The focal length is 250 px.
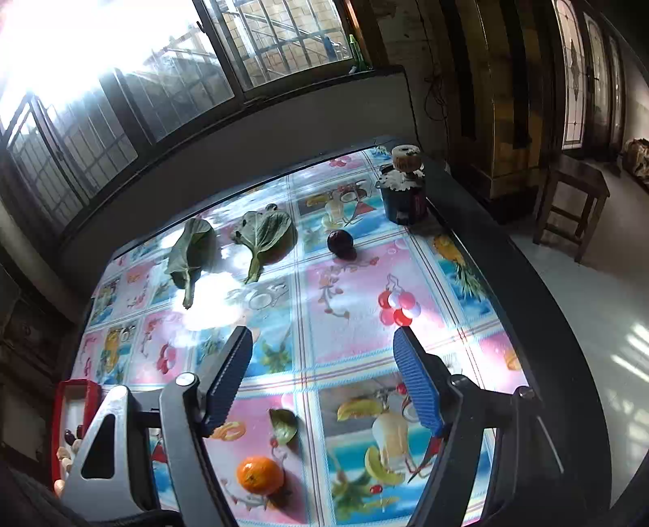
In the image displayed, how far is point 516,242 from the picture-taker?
1.044 meters

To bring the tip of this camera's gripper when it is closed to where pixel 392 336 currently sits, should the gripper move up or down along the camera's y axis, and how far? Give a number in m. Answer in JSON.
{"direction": "down", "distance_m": 0.026}

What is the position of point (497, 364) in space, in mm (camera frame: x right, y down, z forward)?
(148, 82, 159)

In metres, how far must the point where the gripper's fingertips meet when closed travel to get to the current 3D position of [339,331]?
0.108

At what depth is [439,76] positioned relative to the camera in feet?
2.848

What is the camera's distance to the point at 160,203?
1129mm

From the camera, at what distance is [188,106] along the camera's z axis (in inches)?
40.45

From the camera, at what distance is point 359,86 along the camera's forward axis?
3.051 feet

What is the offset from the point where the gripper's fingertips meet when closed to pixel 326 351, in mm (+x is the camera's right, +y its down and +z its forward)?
(3, 42, 95)

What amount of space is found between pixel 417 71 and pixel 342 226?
3.726 feet

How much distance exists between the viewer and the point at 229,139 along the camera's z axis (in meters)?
1.008

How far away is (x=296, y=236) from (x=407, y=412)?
0.267 metres

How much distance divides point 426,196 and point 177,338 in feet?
1.235

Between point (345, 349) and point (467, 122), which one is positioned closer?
point (345, 349)

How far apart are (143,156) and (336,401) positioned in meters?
1.536

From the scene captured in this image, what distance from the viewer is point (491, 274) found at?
0.677ft

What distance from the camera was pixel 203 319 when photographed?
0.300 metres

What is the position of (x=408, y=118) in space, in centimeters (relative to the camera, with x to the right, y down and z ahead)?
(44.8, -76.5, 106.7)

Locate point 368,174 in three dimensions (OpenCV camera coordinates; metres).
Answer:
(0.076, -0.150, 0.382)

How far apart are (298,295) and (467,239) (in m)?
0.202

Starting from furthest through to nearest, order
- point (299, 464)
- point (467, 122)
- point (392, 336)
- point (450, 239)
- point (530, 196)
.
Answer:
point (530, 196), point (467, 122), point (450, 239), point (392, 336), point (299, 464)

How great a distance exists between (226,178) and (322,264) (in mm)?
1056

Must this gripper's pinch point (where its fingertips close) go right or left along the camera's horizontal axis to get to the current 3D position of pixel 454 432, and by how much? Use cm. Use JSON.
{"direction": "right", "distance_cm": 3.5}

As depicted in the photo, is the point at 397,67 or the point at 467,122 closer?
the point at 397,67

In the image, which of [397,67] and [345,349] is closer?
[345,349]

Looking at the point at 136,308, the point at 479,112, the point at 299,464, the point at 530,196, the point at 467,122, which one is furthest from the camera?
the point at 530,196

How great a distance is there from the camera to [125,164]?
3.671 ft
